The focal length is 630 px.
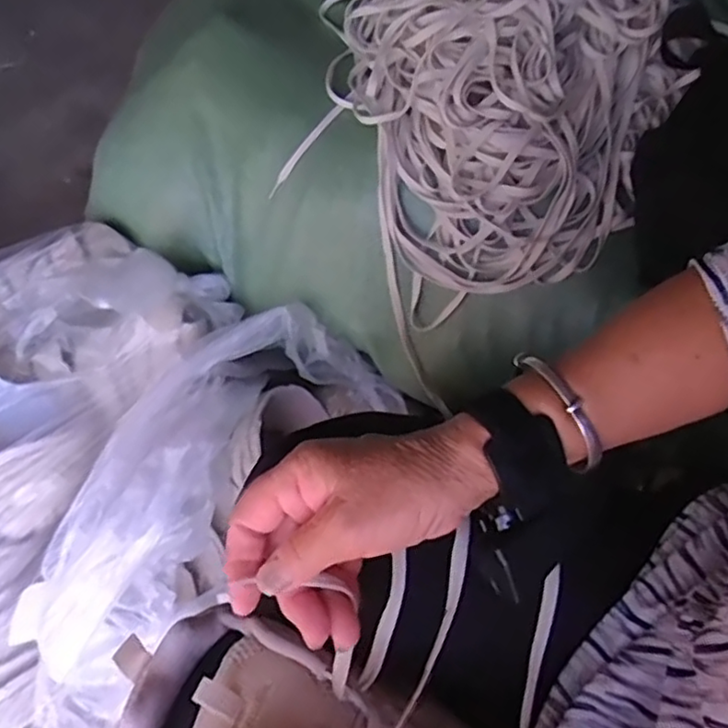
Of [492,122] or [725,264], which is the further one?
[492,122]

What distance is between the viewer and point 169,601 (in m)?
0.637

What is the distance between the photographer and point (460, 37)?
0.517m

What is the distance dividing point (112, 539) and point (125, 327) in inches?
7.83

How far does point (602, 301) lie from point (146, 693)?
44.7 centimetres

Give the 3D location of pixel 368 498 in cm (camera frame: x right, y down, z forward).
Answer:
(0.3, 5.8, 29.1)

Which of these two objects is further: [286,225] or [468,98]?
[286,225]

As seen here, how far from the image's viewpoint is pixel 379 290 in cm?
62.0

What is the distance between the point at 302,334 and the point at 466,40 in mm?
319

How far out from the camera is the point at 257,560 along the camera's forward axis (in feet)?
1.063

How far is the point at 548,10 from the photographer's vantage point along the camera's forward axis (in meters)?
0.503

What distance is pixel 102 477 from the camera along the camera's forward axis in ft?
1.985

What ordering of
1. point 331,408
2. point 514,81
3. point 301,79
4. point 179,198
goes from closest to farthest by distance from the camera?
point 514,81
point 301,79
point 179,198
point 331,408

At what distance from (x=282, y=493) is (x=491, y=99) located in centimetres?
36.7

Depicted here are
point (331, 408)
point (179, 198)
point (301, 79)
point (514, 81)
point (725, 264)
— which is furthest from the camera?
point (331, 408)

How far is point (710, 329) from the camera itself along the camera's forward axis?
289 millimetres

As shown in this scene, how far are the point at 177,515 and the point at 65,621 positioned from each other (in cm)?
12.0

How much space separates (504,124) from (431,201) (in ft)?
0.301

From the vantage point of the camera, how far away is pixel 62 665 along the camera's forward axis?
1.925 ft

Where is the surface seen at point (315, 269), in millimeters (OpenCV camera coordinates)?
(-48, -97, 637)

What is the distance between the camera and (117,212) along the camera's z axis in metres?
0.734

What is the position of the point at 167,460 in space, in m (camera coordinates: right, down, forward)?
(-0.169, 0.081, 0.579)
